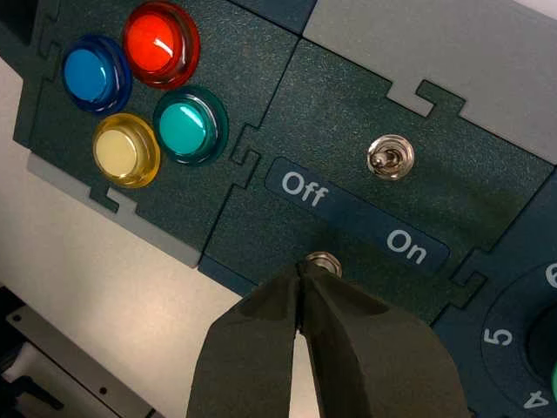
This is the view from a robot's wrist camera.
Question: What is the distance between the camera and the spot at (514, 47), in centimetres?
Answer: Close to 12.5 centimetres.

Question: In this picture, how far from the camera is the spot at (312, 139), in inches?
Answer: About 6.0 inches.

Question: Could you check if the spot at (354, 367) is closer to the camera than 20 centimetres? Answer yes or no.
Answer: Yes.

